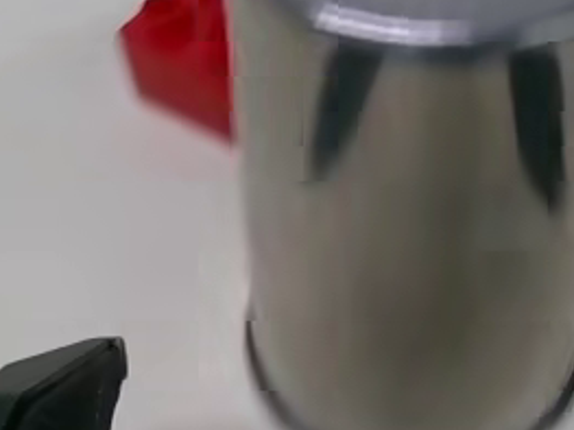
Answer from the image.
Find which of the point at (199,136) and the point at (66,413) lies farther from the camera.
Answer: The farther one is the point at (199,136).
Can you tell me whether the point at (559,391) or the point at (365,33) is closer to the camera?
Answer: The point at (365,33), by the look of it.
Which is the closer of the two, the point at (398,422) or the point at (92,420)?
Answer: The point at (92,420), I think.
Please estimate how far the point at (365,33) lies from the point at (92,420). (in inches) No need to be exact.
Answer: Looks like 2 inches.
